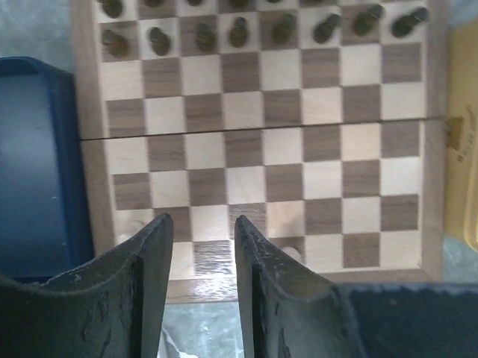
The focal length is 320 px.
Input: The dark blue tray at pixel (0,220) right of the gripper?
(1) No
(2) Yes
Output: (1) No
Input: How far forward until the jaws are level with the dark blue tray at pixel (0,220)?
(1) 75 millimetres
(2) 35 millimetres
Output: (1) 75 millimetres
